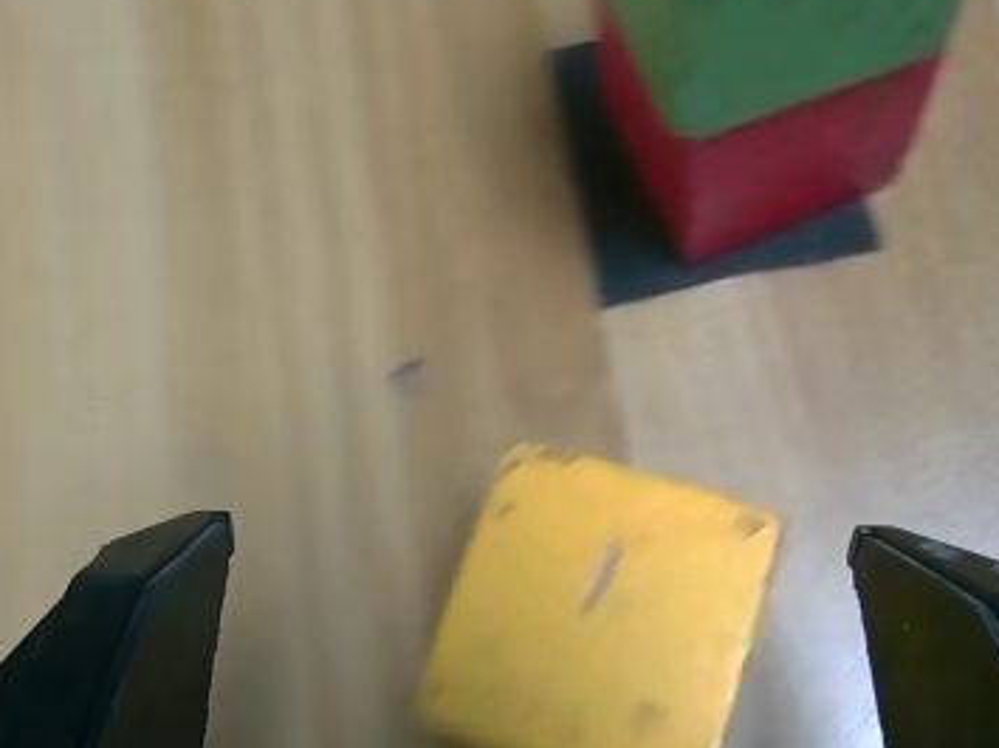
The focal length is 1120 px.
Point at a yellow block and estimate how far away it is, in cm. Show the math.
Location: (599, 622)
Opposite edges: (459, 579), (742, 667)
Span in pixels = √((742 - 459)² + (667 - 579)²) = 296 px
Physical span ≈ 3.6 cm
Distance = focal length × physical span / span in pixels = 1120 × 3.6 / 296 = 13.6 cm
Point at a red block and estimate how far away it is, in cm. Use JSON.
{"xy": [769, 176], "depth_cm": 16.9}
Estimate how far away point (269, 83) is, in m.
0.216
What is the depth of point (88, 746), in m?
0.080
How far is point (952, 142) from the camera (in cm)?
18.7
